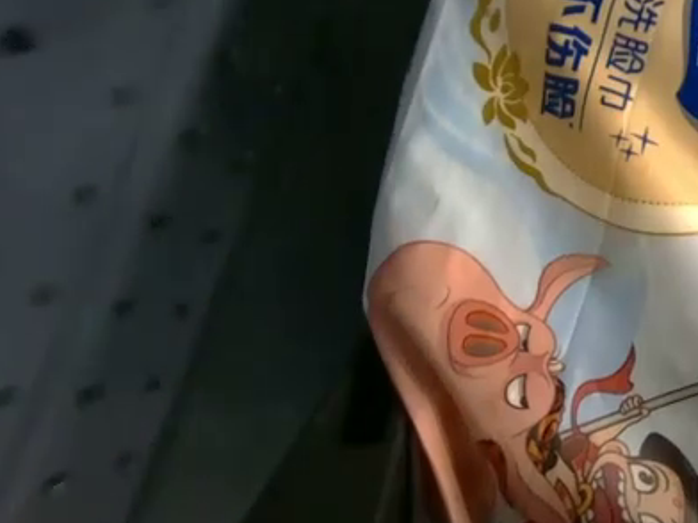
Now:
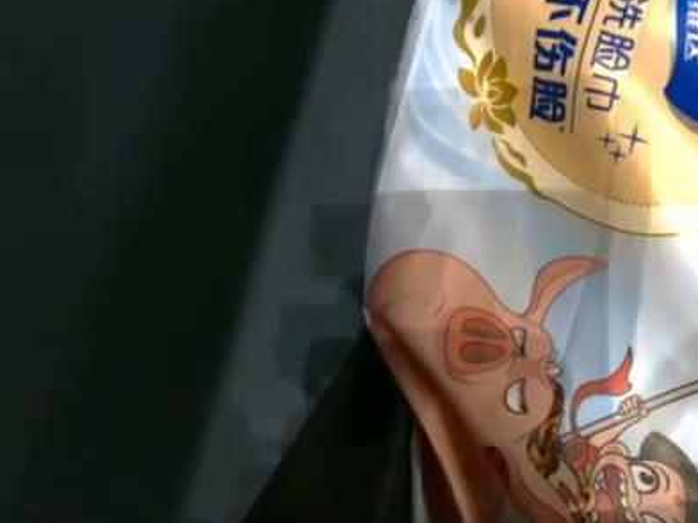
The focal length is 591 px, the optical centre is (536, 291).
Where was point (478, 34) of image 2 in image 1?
moved
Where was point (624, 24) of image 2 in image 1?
moved
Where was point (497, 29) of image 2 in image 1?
moved
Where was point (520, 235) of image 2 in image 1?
moved
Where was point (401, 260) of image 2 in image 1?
moved
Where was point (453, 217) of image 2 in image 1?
moved
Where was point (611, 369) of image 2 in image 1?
moved
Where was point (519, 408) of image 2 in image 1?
moved
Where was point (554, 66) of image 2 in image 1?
moved
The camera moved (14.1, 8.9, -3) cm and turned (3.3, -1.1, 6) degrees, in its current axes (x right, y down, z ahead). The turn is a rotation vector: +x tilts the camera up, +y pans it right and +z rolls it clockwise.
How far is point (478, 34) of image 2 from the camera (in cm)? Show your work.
In image 1: it moved, so can't triangulate
Estimated depth ≈ 9.5 cm
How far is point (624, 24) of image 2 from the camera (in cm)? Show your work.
In image 1: it moved, so can't triangulate
Estimated depth ≈ 8.4 cm
